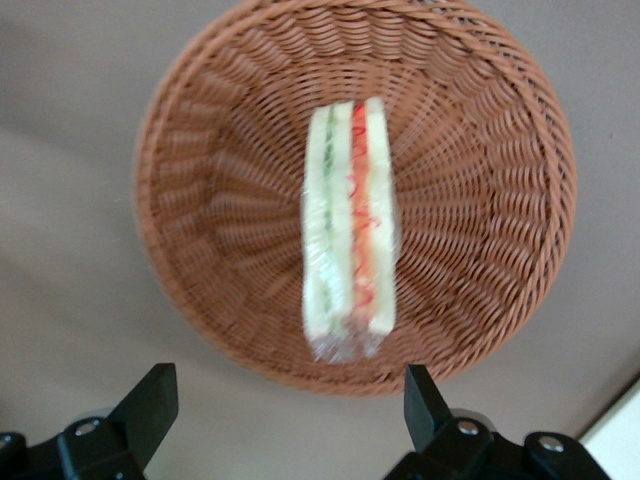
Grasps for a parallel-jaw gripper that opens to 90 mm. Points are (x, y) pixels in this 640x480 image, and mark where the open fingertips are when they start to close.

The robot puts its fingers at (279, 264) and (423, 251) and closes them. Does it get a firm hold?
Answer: Yes

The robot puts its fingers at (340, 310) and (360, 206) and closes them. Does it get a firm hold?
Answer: No

